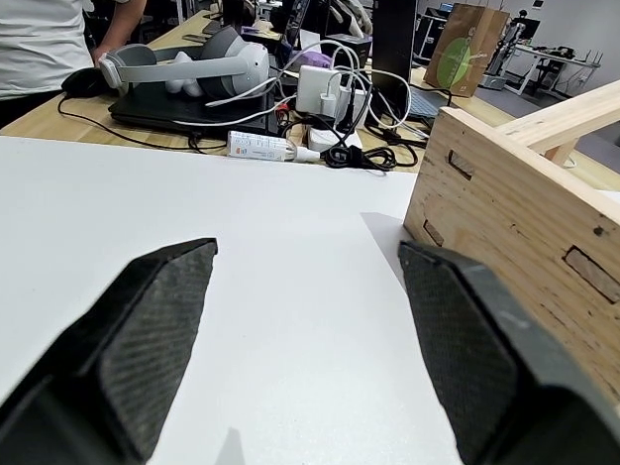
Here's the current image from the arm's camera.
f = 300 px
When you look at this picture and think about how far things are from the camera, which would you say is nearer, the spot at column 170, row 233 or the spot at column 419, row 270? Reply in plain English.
In the depth comparison of the spot at column 170, row 233 and the spot at column 419, row 270, the closer one is the spot at column 419, row 270.
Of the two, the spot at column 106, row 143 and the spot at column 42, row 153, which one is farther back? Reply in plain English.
For the spot at column 106, row 143 versus the spot at column 42, row 153, the deeper object is the spot at column 106, row 143.
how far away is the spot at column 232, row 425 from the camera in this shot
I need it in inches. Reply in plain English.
Looking through the camera, the spot at column 232, row 425 is about 7.1 inches away.
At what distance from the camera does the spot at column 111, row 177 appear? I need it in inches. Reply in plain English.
The camera sees the spot at column 111, row 177 at a depth of 14.5 inches.
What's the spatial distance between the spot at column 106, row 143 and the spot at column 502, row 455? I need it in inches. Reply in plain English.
The direct distance between the spot at column 106, row 143 and the spot at column 502, row 455 works out to 21.7 inches.
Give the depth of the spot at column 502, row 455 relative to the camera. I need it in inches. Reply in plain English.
Seen from the camera, the spot at column 502, row 455 lies at a depth of 2.1 inches.
